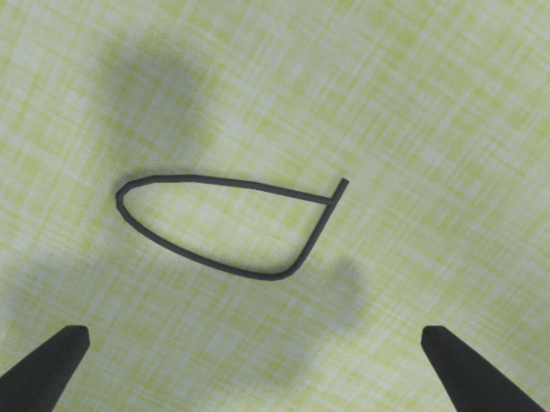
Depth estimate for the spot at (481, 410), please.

0.089 metres.

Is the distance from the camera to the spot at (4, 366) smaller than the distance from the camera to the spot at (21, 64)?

No.

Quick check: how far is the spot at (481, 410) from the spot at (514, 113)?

0.126 metres.

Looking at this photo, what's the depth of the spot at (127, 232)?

0.185 metres.

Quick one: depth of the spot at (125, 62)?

0.164 metres.

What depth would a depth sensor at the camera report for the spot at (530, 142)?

0.176 metres.

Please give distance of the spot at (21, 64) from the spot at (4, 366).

0.141 metres.

